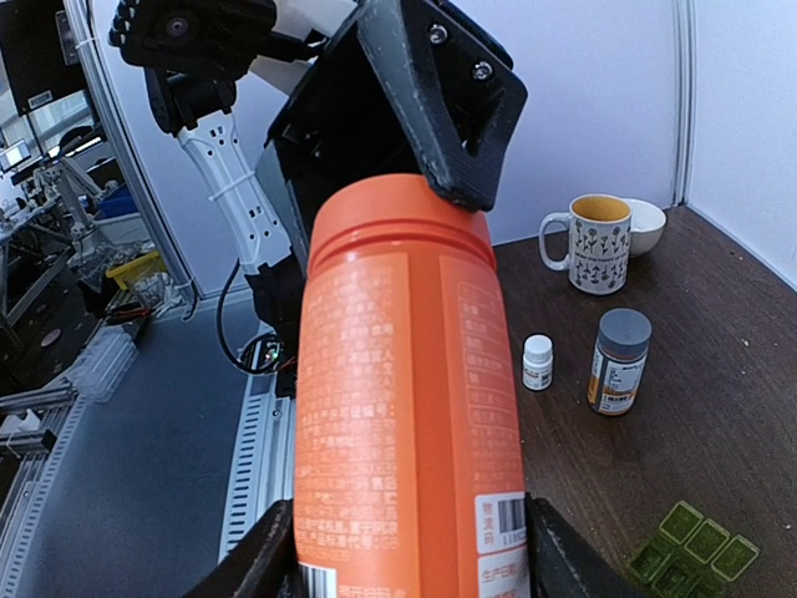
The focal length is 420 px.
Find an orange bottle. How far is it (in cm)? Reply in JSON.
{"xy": [407, 503], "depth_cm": 6.4}
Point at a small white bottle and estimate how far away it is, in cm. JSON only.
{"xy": [538, 349], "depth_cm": 42.7}
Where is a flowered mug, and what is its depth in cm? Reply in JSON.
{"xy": [599, 270], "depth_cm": 52.9}
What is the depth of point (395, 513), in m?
0.064
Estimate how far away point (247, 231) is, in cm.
45.9
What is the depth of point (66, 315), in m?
2.445
